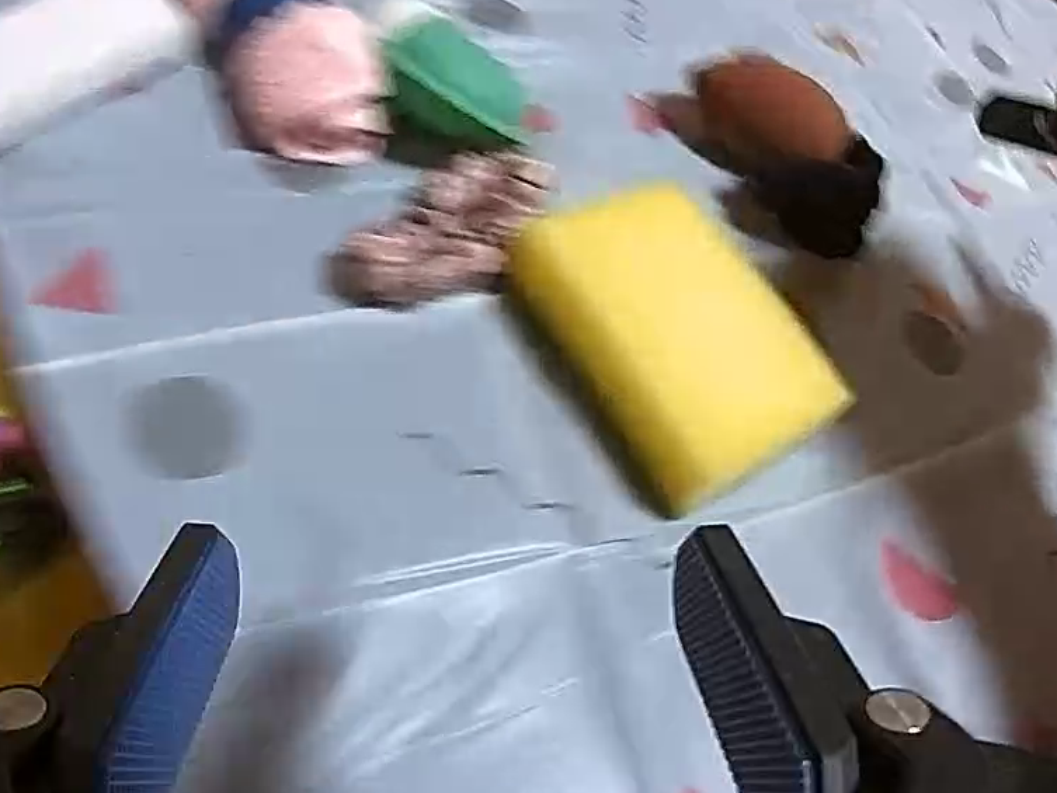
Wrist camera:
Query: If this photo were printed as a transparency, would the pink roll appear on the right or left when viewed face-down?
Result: right
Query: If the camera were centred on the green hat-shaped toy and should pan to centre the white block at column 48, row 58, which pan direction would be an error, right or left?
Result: right
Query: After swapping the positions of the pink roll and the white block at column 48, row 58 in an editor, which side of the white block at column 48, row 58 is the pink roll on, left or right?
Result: left
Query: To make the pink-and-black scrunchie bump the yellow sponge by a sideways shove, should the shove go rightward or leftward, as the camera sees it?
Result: rightward
